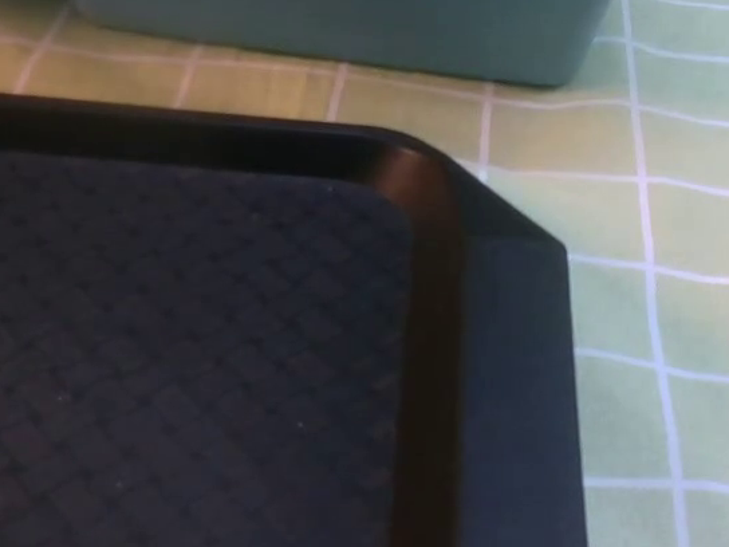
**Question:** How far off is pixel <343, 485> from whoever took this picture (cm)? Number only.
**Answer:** 26.6

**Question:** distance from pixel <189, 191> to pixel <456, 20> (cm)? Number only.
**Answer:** 10.0

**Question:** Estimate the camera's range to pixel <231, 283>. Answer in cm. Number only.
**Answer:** 31.5

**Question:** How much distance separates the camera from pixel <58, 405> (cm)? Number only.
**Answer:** 28.2

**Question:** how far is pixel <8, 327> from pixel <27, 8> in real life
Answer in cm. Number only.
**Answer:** 15.7

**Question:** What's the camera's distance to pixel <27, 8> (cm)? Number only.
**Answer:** 41.9

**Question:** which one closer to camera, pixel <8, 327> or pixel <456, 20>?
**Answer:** pixel <8, 327>

